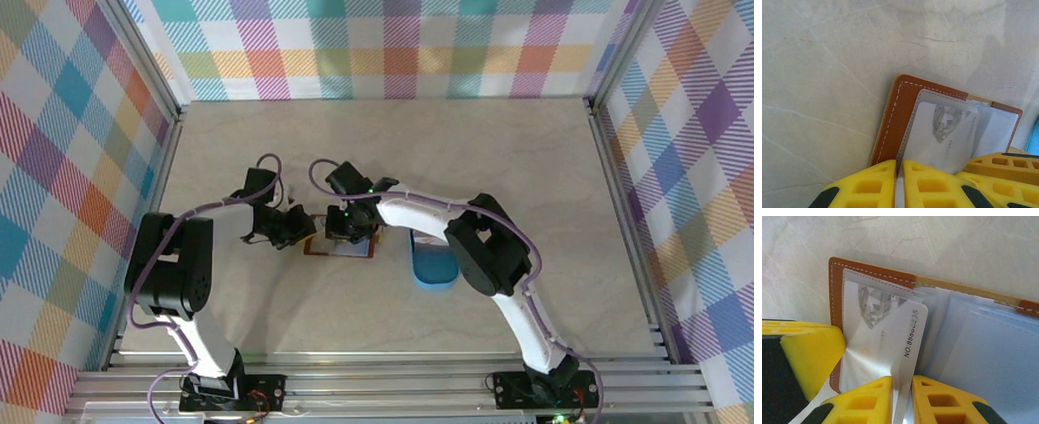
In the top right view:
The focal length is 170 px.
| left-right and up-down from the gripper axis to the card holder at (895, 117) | 2 mm left, then 29 mm up. |
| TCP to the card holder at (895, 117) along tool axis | 5 mm. |
